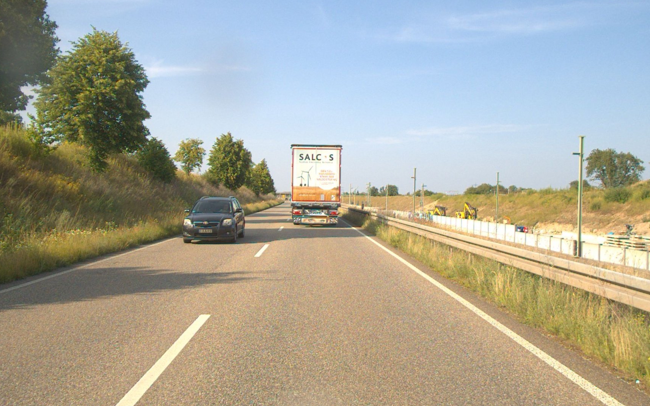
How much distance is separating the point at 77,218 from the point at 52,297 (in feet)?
45.4

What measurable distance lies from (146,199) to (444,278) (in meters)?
28.0

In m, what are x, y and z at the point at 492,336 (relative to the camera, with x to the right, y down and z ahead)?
(1.89, 1.43, 6.93)

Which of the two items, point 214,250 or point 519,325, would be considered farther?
point 214,250

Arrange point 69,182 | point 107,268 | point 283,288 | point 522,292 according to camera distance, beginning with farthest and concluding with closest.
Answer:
point 69,182
point 107,268
point 283,288
point 522,292

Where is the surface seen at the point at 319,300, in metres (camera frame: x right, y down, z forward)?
(-0.08, 1.41, 9.31)

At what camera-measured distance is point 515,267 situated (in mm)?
9004

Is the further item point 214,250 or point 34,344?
point 214,250

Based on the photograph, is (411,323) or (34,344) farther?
(411,323)

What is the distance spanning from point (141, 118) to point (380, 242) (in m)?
18.3

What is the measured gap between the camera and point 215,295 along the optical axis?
969 centimetres

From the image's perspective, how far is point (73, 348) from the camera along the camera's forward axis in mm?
6314

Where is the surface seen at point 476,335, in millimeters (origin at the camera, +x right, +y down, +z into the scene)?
(1744, 1456, 7074)

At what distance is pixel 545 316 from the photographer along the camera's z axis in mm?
7460

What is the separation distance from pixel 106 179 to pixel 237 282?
83.5ft

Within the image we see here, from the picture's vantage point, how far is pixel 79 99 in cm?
3178

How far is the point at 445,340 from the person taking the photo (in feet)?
22.2

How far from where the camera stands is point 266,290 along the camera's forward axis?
10.2 meters

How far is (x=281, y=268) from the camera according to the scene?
13.2 metres

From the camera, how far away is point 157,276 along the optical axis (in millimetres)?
11897

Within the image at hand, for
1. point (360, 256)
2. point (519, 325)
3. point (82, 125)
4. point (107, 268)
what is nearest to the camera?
point (519, 325)

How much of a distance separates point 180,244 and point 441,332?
14.2m

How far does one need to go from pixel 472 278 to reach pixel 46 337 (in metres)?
6.91
